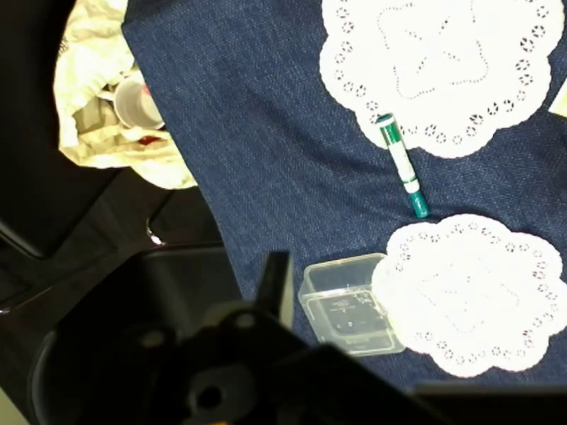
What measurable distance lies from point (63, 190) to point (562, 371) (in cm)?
79.1

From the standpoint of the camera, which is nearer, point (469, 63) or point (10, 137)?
point (469, 63)

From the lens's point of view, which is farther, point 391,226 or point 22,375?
point 22,375

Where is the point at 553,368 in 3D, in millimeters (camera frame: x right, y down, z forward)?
(363, 211, 667)

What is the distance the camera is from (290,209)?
26.93 inches

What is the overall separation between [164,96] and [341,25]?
24.5 cm

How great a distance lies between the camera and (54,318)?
2146mm

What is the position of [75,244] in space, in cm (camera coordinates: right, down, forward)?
(-72.9, 11.4, 191.6)

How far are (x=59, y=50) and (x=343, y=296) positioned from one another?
535 millimetres

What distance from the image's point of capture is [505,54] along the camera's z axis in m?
0.504

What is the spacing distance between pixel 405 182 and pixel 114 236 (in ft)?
4.711

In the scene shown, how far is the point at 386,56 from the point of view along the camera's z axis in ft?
1.796

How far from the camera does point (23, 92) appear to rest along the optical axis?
766 millimetres

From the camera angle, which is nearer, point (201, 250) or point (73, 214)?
point (73, 214)

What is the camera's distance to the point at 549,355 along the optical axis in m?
0.660

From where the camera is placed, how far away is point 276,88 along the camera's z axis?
0.609m

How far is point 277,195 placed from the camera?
2.228ft

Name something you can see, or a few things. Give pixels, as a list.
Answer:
- clear plastic box (349,317)
